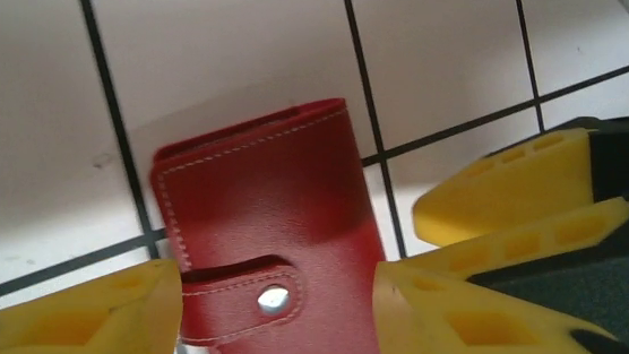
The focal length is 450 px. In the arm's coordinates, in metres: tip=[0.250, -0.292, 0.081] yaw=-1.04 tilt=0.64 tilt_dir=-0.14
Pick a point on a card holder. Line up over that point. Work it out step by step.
Card holder: pixel (267, 219)
Spot straight below the gripper: (205, 230)
Gap right in the image: about 0.021 m
Gap up in the image: about 0.002 m
Image right, in the arm's axes = (cos(yaw), sin(yaw)) = (cos(-1.04), sin(-1.04)) = (0.506, -0.862)
Image up, in the arm's axes = (-sin(yaw), cos(yaw)) = (0.862, 0.506)
Move = gap right * image right + gap up * image up = 0.021 * (0.506, -0.862) + 0.002 * (0.862, 0.506) = (0.012, -0.017) m
Goal = tip + move = (0.250, -0.292) + (0.012, -0.017) = (0.262, -0.309) m
Distance to move = sqrt(0.012^2 + (-0.017)^2) = 0.021 m
Already lined up (within 0.02 m)? 0.021 >= 0.02, so no
